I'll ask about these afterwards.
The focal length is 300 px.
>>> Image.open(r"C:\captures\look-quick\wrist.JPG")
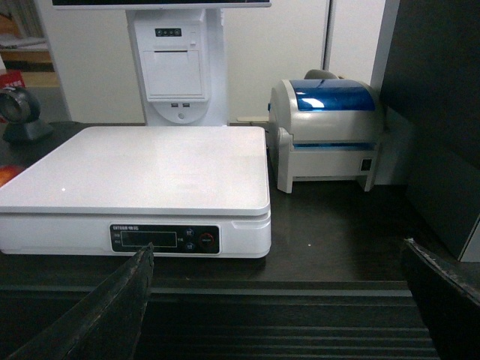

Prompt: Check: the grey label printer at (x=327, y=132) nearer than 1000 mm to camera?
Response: yes

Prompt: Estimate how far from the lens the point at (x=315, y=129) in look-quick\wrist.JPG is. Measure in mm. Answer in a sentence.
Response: Seen from the camera, the point at (x=315, y=129) in look-quick\wrist.JPG lies at a depth of 484 mm.

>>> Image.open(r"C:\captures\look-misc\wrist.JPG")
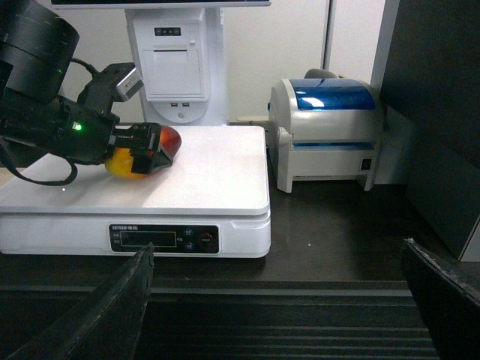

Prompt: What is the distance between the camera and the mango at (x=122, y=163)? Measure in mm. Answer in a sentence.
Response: The mango at (x=122, y=163) sits 368 mm from the camera.

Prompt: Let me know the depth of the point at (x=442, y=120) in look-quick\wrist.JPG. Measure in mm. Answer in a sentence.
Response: The camera is separated from the point at (x=442, y=120) in look-quick\wrist.JPG by 342 mm.

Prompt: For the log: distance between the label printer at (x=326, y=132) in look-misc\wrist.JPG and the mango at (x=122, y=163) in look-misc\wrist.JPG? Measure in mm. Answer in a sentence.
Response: Between the label printer at (x=326, y=132) in look-misc\wrist.JPG and the mango at (x=122, y=163) in look-misc\wrist.JPG, the distance is 307 mm.

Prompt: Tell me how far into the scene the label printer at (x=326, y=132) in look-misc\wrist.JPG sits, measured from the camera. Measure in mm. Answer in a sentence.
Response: The photo places the label printer at (x=326, y=132) in look-misc\wrist.JPG at a depth of 484 mm.

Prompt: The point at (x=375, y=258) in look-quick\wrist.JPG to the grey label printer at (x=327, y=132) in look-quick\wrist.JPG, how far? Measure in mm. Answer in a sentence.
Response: A string stretched from the point at (x=375, y=258) in look-quick\wrist.JPG to the grey label printer at (x=327, y=132) in look-quick\wrist.JPG would measure 204 mm.

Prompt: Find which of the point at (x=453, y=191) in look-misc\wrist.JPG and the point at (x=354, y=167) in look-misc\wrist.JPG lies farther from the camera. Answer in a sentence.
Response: From the camera's viewpoint, the farther of the point at (x=453, y=191) in look-misc\wrist.JPG and the point at (x=354, y=167) in look-misc\wrist.JPG is the point at (x=354, y=167) in look-misc\wrist.JPG.

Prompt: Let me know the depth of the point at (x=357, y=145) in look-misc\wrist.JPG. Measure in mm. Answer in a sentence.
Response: The camera sees the point at (x=357, y=145) in look-misc\wrist.JPG at a depth of 503 mm.

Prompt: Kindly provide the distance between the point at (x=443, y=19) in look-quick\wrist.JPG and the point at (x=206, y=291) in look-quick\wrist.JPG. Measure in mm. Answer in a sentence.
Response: The point at (x=443, y=19) in look-quick\wrist.JPG and the point at (x=206, y=291) in look-quick\wrist.JPG sit about 415 mm from each other.

